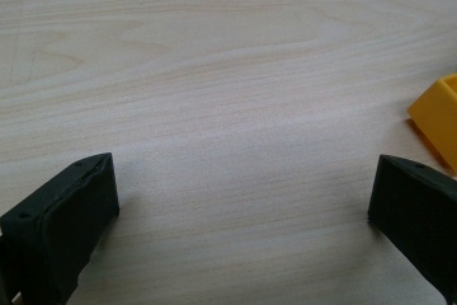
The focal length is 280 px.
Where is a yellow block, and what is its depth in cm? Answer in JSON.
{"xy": [456, 117], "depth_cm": 9.5}
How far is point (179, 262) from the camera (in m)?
0.091
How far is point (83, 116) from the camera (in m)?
0.118
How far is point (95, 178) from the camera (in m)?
0.074
